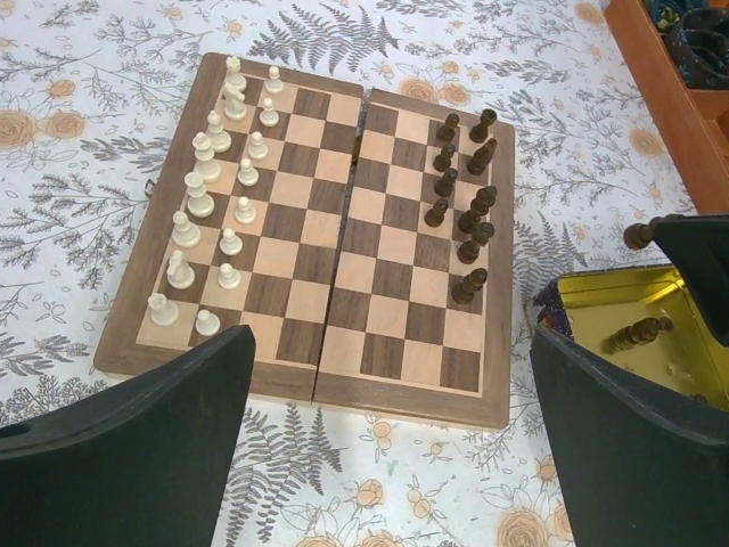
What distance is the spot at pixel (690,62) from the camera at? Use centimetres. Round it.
49
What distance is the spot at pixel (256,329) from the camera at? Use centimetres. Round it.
35
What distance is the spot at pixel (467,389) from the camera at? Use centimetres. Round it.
36
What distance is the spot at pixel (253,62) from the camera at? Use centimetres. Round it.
45
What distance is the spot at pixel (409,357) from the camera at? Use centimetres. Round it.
36
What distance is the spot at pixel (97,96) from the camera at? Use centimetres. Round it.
44
